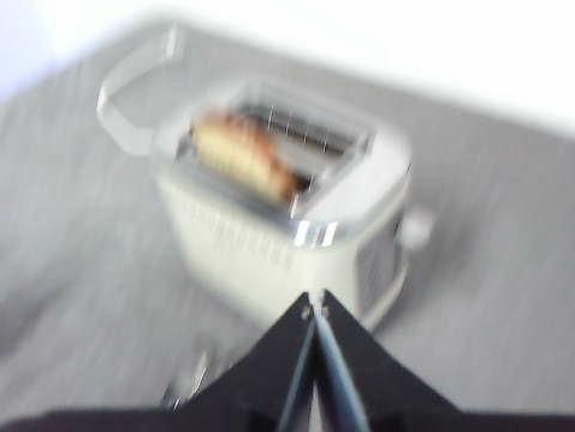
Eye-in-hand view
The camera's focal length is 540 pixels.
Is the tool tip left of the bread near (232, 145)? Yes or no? No.
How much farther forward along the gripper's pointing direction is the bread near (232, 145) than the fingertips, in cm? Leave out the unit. 35.6
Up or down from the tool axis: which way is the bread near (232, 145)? down
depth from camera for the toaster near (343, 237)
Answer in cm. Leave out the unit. 43.5
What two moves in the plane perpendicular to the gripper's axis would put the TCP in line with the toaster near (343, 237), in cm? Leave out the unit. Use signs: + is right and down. (2.1, 11.3)
